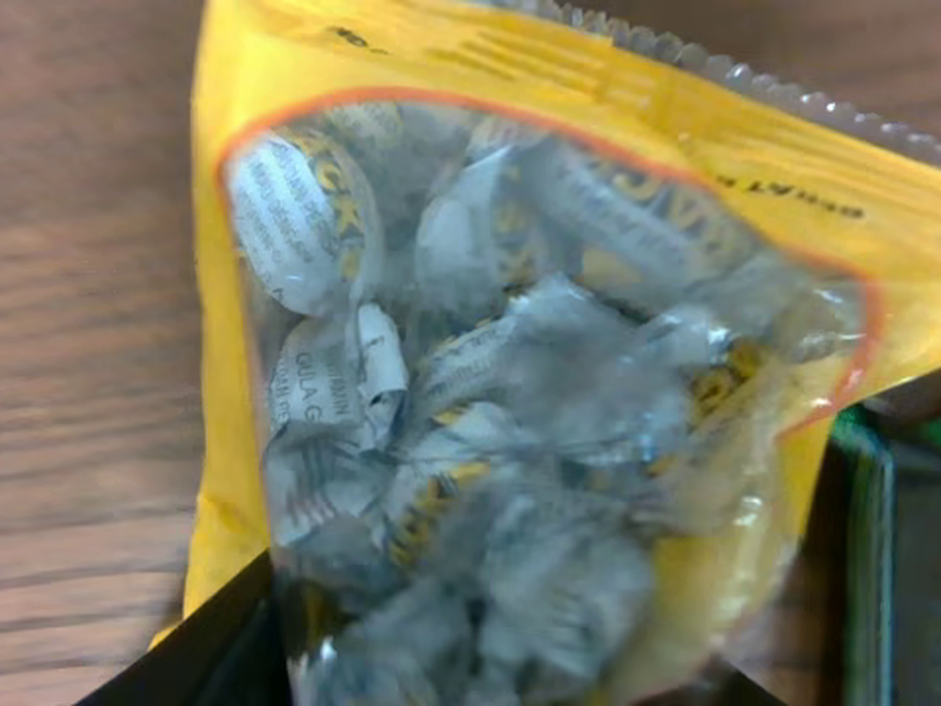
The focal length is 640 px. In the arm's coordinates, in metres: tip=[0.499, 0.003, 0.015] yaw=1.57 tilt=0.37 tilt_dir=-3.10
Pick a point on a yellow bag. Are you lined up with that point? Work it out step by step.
Yellow bag: at (934, 246)
Going straight down, the gripper lands at: (428, 530)
Gap right in the image ≈ 0.082 m
Gap up in the image ≈ 0.051 m
Image right, in the arm's axes = (cos(yaw), sin(yaw)) = (cos(1.57), sin(1.57)) = (0.001, 1.000)
Image up, in the arm's axes = (-sin(yaw), cos(yaw)) = (-1.000, 0.001)
Move = gap right × image right + gap up × image up = 0.082 × (0.001, 1.000) + 0.051 × (-1.000, 0.001) = (-0.051, 0.082) m
New position = tip + move = (0.499, 0.003) + (-0.051, 0.082) = (0.448, 0.085) m
Length of the move = √((-0.051)² + 0.082²) = 0.097 m
Lined up (within 0.02 m)? 0.097 ≥ 0.02, so no
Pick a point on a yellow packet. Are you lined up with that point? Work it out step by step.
Yellow packet: at (363, 97)
Going straight down, the gripper lands at: (428, 530)
Gap right in the image ≈ -0.010 m
Gap up in the image ≈ 0.072 m
Image right, in the arm's axes = (cos(yaw), sin(yaw)) = (cos(1.57), sin(1.57)) = (0.001, 1.000)
Image up, in the arm's axes = (-sin(yaw), cos(yaw)) = (-1.000, 0.001)
Move = gap right × image right + gap up × image up = -0.010 × (0.001, 1.000) + 0.072 × (-1.000, 0.001) = (-0.072, -0.010) m
New position = tip + move = (0.499, 0.003) + (-0.072, -0.010) = (0.427, -0.007) m
Length of the move = √((-0.072)² + (-0.010)²) = 0.073 m
Lined up (within 0.02 m)? 0.073 ≥ 0.02, so no
